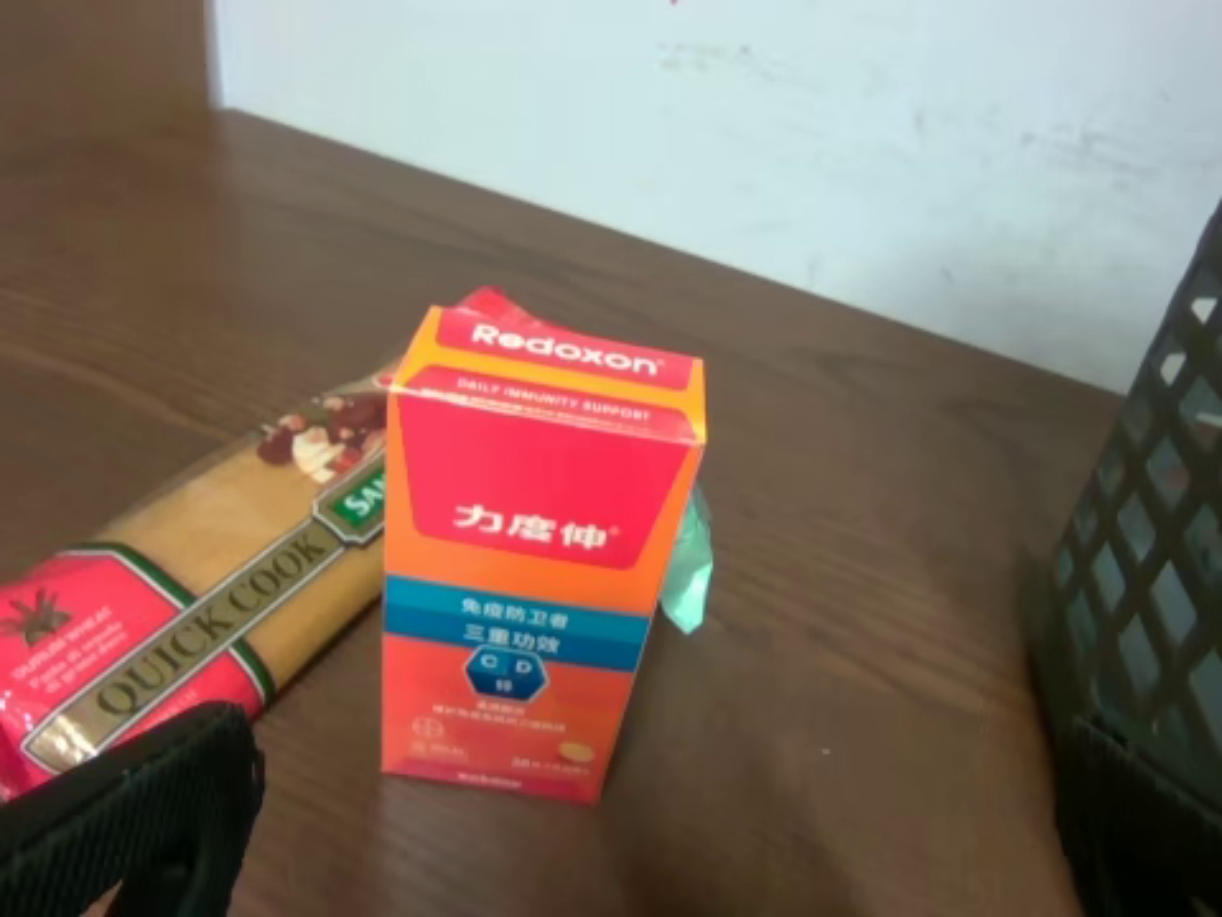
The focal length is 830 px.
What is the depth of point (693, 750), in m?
0.29
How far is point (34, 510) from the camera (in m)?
0.31
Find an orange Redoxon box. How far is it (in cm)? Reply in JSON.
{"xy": [546, 441], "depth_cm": 17.8}
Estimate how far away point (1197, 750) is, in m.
0.22
